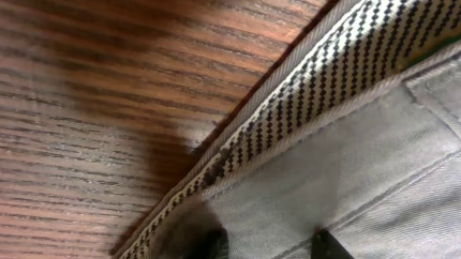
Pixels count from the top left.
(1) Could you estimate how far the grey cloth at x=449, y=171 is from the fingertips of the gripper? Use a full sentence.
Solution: The distance separating the grey cloth at x=449, y=171 from the fingertips is 0.06 metres.
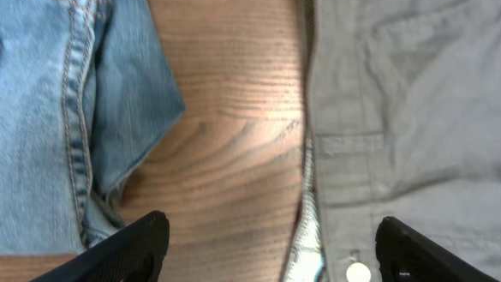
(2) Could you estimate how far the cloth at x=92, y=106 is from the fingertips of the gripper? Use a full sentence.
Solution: The distance separating the cloth at x=92, y=106 from the fingertips is 0.11 metres.
